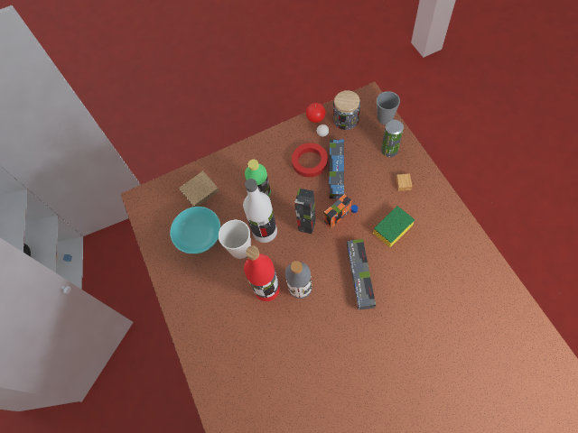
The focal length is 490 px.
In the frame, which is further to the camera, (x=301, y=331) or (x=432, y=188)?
(x=432, y=188)

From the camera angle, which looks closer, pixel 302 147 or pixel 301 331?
pixel 301 331

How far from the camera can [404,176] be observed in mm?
1512

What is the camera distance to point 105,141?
202.9 centimetres

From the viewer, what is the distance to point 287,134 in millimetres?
1640

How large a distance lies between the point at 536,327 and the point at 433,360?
0.950ft

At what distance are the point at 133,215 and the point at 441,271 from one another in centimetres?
95.7

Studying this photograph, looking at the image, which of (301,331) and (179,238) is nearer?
(301,331)

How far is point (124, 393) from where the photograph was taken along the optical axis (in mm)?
2216

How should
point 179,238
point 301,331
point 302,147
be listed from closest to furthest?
point 301,331, point 179,238, point 302,147

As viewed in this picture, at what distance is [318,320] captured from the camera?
53.88 inches

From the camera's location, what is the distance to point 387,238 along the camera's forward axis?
1.414 m

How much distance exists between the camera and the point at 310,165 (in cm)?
158.3

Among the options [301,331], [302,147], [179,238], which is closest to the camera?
[301,331]

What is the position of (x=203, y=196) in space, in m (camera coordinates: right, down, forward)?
(-0.270, -0.065, 1.536)

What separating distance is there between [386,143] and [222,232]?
1.869 ft

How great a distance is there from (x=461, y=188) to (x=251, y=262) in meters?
1.691

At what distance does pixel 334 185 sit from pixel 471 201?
1.258 m

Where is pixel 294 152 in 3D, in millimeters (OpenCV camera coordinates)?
(18, -206, 1579)

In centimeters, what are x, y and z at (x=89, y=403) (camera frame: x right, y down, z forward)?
(-91.5, 86.0, 220.7)

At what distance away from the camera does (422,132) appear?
2.693 m

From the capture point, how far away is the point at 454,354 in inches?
51.45

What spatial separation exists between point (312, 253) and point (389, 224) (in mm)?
241
